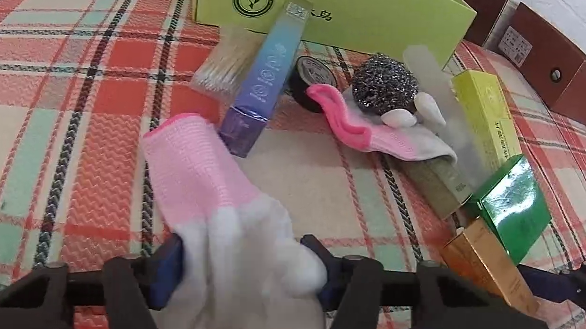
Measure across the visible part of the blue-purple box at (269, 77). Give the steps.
Actual size ≈ 2.2 cm
Opposite edges: (250, 68), (284, 85)
Size in the image = √((284 - 250)² + (85 - 68)²) = 38 px
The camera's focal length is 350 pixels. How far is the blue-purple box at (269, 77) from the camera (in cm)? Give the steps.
Depth = focal length × actual size / size in the image = 350 × 2.2 / 38 = 20.3 cm
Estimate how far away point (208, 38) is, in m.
0.283
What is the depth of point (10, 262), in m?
0.133
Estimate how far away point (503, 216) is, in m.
0.184
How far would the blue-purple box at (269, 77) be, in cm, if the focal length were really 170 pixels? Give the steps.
Depth = focal length × actual size / size in the image = 170 × 2.2 / 38 = 9.8 cm
